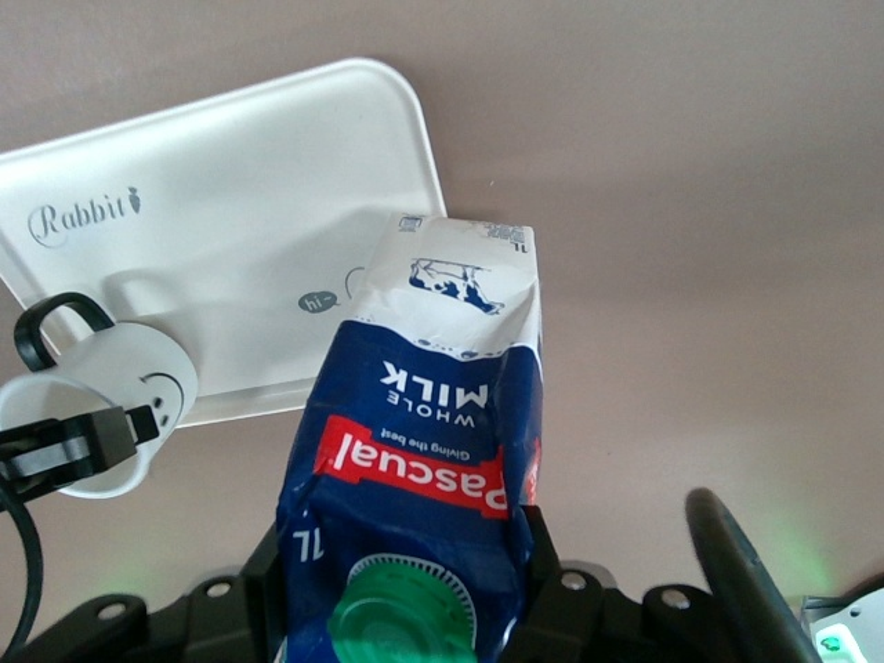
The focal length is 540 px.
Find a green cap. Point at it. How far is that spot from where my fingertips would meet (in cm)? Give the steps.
Where the fingertips would meet: pixel (410, 528), depth ~ 16.4 cm
Green cap: pixel (397, 613), depth ~ 11.7 cm
Forward = object depth - fingertip depth = 11.7 - 16.4 = -4.7 cm
Right of the fingertips ~ 0.0 cm
Down from the fingertips ~ 0.2 cm
Straight-line distance = sqrt(forward**2 + right**2 + down**2) = sqrt((-4.7)**2 + 0.0**2 + 0.2**2) = 4.7 cm
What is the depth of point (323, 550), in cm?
12.8
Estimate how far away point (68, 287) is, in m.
0.375
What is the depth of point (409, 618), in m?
0.116
